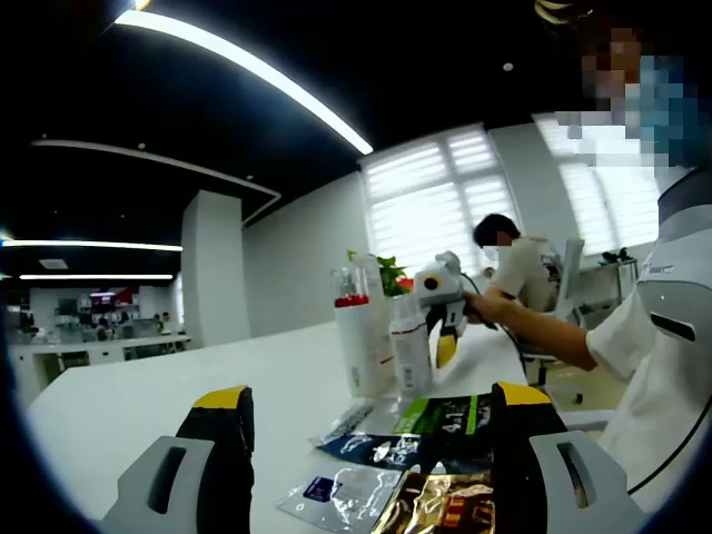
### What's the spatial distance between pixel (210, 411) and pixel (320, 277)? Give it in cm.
305.6 centimeters

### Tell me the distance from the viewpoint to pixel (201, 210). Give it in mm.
2353 millimeters

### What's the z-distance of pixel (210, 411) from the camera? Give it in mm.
69 millimeters

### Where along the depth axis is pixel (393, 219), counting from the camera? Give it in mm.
2714 millimeters

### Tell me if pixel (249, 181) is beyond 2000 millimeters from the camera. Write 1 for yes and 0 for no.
1

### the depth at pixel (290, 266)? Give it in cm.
333.0 centimeters

